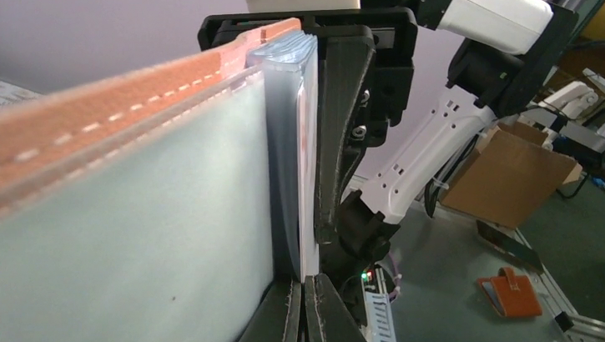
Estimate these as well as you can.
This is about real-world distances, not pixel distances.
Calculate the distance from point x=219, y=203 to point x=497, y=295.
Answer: 29.0 in
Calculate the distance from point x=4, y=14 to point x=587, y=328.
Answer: 49.6 in
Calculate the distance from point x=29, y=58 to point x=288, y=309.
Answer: 34.8 in
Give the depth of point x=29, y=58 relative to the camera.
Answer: 28.1 in
